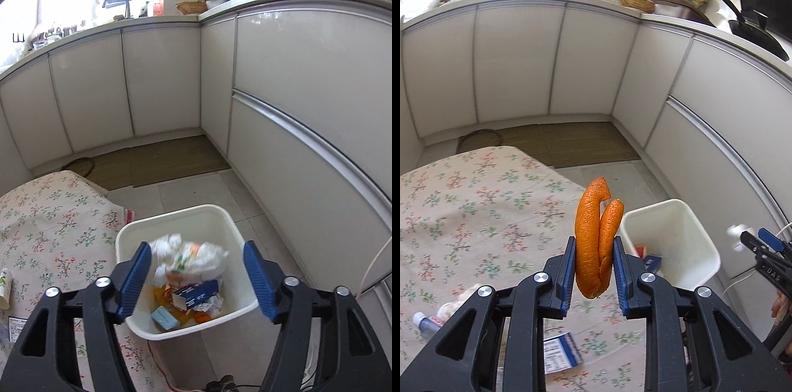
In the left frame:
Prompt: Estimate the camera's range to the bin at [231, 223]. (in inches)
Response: 13.8 inches

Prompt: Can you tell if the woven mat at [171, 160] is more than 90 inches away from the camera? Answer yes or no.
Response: no

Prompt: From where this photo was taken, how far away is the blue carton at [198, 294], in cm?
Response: 40.5 centimetres

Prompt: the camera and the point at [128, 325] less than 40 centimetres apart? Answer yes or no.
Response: yes

